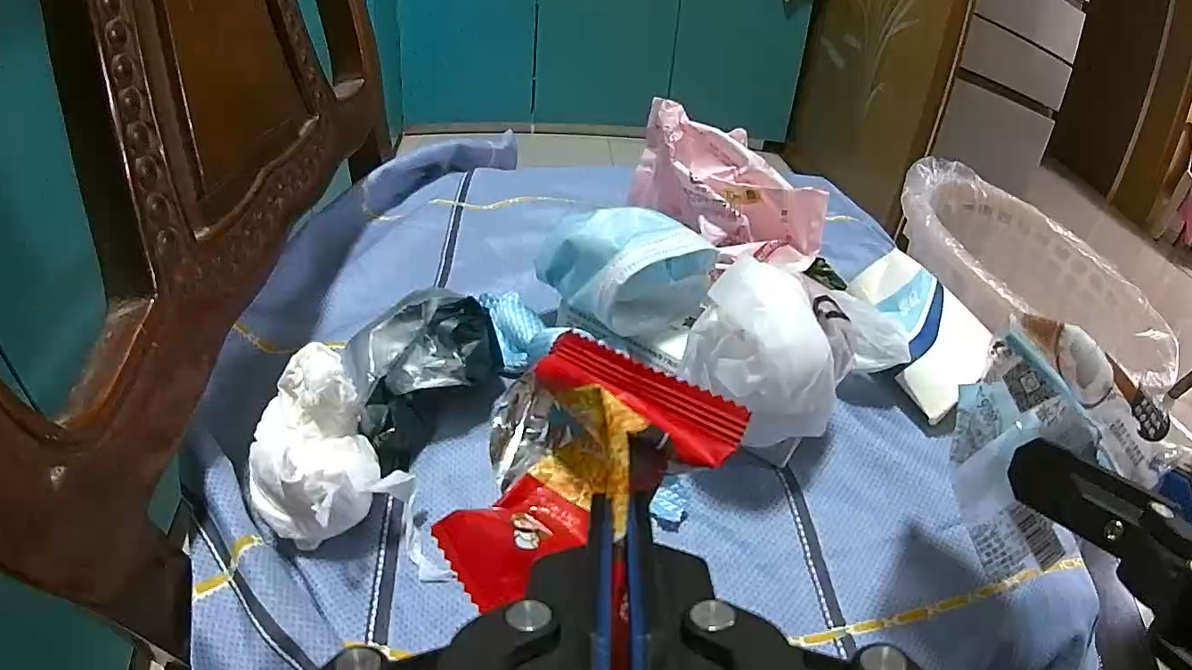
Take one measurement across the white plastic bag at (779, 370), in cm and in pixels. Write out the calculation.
True size ~ 6.6 cm
Endpoints: (707, 293), (828, 422)
Size in the image = sqrt((828 - 707)**2 + (422 - 293)**2) = 177 px
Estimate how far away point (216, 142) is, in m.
0.172
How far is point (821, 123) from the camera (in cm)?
146.1
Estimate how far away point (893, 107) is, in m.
1.084
